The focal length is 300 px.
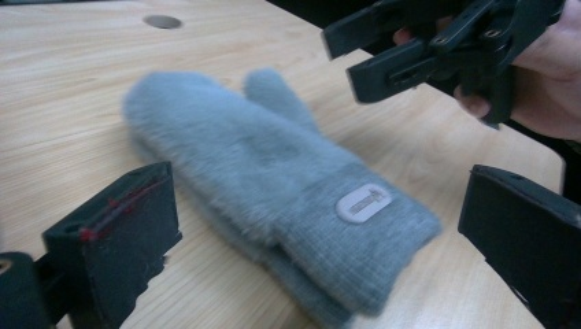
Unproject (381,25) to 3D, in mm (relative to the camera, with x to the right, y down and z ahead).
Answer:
(66, -101, 214)

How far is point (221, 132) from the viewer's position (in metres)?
0.19

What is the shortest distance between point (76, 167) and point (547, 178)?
45.5 cm

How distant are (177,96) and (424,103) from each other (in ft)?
1.10

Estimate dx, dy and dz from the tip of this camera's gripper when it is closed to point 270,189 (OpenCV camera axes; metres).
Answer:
(-0.021, 0.007, 0.056)

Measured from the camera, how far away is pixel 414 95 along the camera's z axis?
420 mm

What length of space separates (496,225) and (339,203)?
0.275 feet

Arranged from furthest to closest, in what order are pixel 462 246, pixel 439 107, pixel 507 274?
1. pixel 439 107
2. pixel 462 246
3. pixel 507 274

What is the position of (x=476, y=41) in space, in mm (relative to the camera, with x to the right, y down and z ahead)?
(95, -63, 152)

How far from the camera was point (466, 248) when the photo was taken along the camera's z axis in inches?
9.04

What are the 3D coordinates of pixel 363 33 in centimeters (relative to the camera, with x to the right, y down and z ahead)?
(5.4, -9.7, 22.0)

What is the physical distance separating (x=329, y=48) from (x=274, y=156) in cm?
10.2

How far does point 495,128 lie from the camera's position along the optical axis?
0.40m

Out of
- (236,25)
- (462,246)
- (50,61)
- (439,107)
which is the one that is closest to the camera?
(462,246)

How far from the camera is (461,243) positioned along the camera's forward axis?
0.23 metres

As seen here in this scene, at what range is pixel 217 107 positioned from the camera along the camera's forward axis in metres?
0.20

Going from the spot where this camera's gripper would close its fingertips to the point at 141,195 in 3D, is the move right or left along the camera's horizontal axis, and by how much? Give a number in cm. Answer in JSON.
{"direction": "left", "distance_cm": 4.4}

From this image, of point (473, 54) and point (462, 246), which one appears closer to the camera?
point (473, 54)

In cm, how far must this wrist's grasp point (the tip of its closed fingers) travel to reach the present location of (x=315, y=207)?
4.6

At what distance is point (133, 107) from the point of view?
19.8cm

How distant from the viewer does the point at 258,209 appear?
0.16m

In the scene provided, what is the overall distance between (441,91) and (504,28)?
1.134 ft

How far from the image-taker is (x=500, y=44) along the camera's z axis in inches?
5.71

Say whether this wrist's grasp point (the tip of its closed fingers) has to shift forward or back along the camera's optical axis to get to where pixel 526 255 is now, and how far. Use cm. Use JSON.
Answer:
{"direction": "back", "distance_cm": 4.2}

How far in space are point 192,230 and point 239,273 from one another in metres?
0.04

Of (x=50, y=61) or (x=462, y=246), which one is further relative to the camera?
(x=50, y=61)

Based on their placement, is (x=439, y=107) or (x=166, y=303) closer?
(x=166, y=303)
